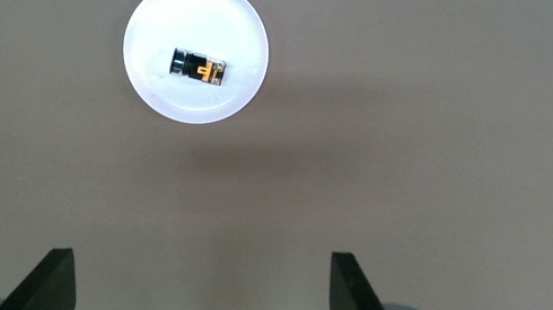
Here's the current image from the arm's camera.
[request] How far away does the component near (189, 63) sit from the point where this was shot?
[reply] 54.3cm
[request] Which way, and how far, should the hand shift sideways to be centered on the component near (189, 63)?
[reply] left 4.3cm
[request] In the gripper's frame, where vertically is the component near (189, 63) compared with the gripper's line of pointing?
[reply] up 6.6cm
